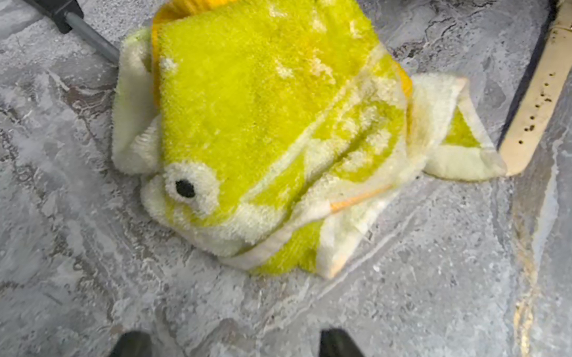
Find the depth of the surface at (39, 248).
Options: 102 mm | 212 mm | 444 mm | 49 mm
212 mm
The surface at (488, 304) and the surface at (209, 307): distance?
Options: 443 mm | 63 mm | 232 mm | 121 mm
121 mm
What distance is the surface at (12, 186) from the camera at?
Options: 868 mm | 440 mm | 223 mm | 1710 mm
223 mm
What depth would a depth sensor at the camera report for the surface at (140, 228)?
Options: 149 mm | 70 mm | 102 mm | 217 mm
217 mm
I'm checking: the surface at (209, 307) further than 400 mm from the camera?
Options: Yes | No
No
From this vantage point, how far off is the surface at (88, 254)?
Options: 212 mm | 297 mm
212 mm
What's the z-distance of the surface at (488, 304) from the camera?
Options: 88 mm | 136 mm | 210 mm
210 mm
